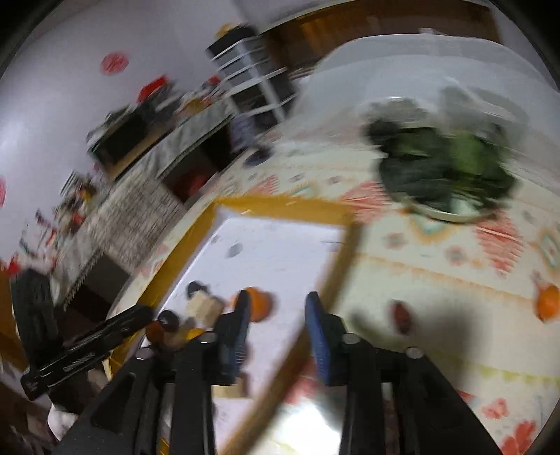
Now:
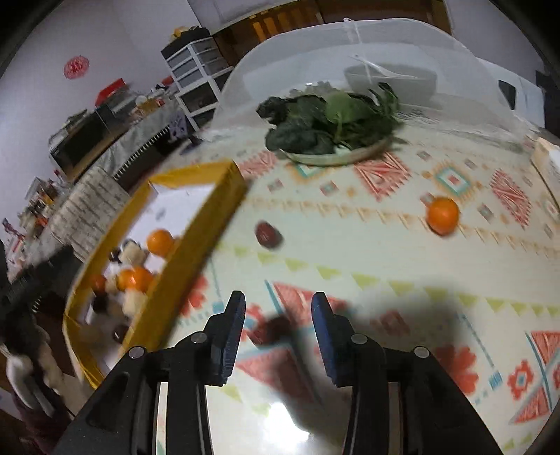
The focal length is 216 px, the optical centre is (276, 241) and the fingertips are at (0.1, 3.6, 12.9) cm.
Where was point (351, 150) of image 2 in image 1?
[477, 209]
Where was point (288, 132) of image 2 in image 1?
[419, 178]
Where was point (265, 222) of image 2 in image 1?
[401, 302]
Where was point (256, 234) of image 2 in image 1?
[392, 316]
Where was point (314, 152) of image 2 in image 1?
[442, 205]
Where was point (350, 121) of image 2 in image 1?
[479, 174]
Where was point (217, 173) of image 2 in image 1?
[322, 216]
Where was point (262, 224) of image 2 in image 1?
[398, 305]
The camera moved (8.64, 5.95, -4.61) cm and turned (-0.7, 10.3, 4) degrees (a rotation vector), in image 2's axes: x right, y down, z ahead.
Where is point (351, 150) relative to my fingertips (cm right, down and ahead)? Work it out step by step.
In image 1: (477, 209)
Lens distortion: too large to triangulate
Depth ≈ 23.5 cm
Right of the camera ≈ 9.1 cm
Down from the camera ≈ -11.2 cm
Offset = (right, down, depth) - fingertips = (9.1, -11.2, 23.5) - (0.1, 3.6, 12.9) = (9.0, -14.8, 10.6) cm
Between the fingers? no
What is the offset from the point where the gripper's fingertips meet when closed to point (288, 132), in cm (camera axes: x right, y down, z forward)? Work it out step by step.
In image 1: (419, 178)
Lens distortion: too large to triangulate
Depth ≈ 23.6 cm
Right of the camera ≈ 1.4 cm
Down from the camera ≈ -13.2 cm
Offset = (right, down, depth) - fingertips = (1.4, -13.2, 23.6) - (0.1, 3.6, 12.9) = (1.3, -16.8, 10.7) cm
Between the fingers? no
